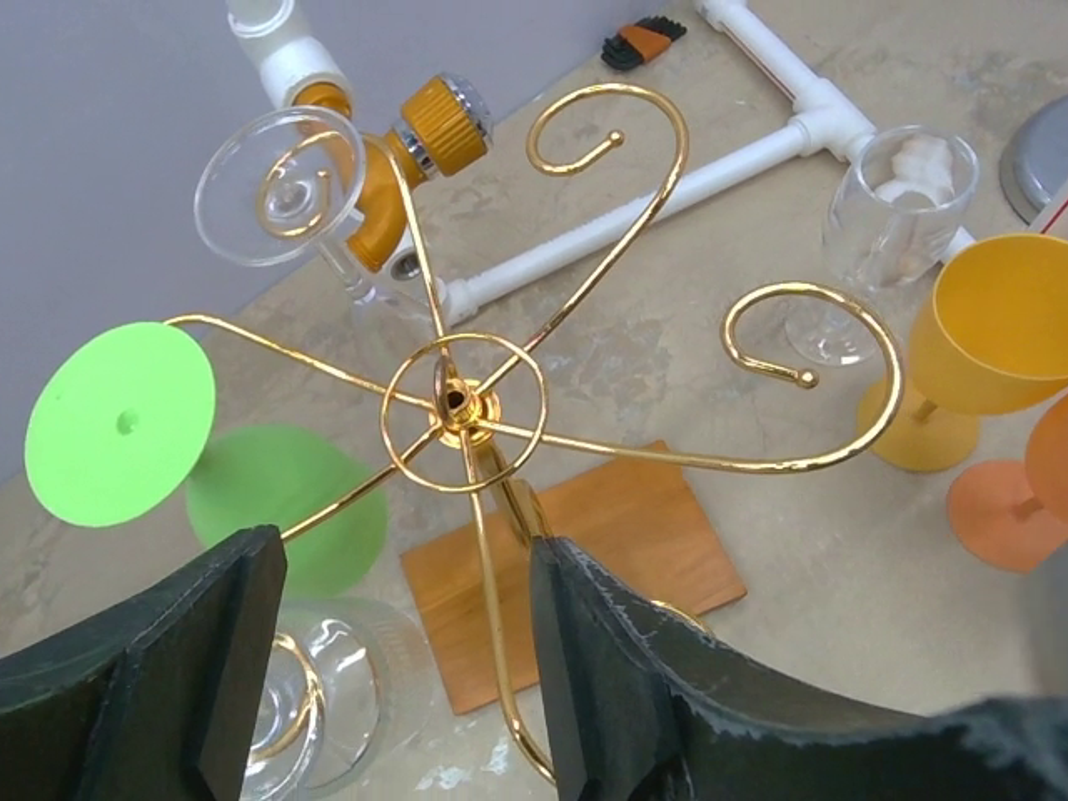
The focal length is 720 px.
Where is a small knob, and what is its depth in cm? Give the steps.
Location: (446, 120)
Opposite edges: (420, 89), (471, 162)
Span in pixels = sqrt((471 - 420)**2 + (162 - 89)**2) = 89 px
True span ~ 3.7 cm
Depth = focal length * true span / span in pixels = 720 * 3.7 / 89 = 29.9 cm
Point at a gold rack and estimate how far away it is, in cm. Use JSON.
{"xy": [461, 404], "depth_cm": 23.4}
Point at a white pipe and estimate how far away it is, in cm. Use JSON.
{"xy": [474, 291], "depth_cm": 60.0}
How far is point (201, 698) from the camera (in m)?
0.078
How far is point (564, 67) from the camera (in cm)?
69.5
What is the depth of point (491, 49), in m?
0.634
